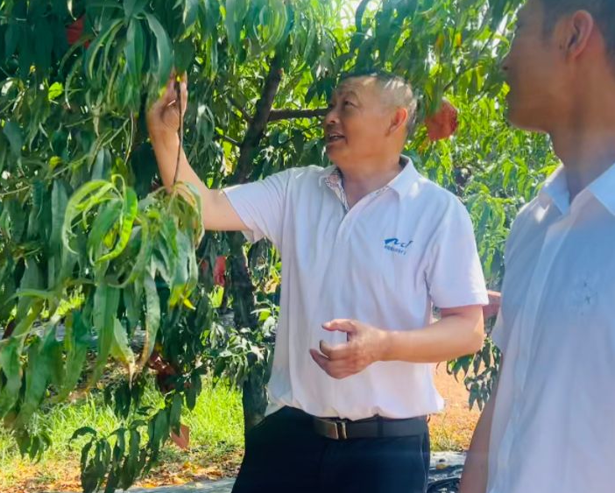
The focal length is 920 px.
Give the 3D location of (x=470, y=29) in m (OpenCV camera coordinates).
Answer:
(0.40, -0.53, 2.26)

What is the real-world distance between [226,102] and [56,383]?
1.24 metres

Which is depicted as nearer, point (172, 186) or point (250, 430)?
point (172, 186)

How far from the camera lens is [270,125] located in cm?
274

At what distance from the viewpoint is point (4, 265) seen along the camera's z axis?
160 cm

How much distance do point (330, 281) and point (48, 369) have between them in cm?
79

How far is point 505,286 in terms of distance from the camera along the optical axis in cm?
132

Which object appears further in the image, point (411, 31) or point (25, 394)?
point (411, 31)

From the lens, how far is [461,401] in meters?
6.42

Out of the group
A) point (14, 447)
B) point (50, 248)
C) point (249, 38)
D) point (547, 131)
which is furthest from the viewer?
point (14, 447)

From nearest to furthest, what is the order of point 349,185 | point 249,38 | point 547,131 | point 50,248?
point 547,131 → point 50,248 → point 249,38 → point 349,185

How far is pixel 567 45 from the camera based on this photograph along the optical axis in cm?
114

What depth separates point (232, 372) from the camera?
2.43m

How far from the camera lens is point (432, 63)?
2.22m

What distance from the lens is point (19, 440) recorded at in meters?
1.83

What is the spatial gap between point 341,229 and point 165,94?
515 millimetres

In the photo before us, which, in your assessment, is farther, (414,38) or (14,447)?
(14,447)

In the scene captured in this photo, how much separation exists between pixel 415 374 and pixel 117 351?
861 millimetres

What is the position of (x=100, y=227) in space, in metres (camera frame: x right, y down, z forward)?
(-0.29, -0.03, 1.30)

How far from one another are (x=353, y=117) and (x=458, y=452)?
10.5 ft

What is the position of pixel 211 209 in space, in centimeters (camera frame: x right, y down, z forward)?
(-21, -8, 203)

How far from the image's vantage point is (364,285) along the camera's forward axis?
1993mm

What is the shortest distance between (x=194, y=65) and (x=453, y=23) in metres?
0.61
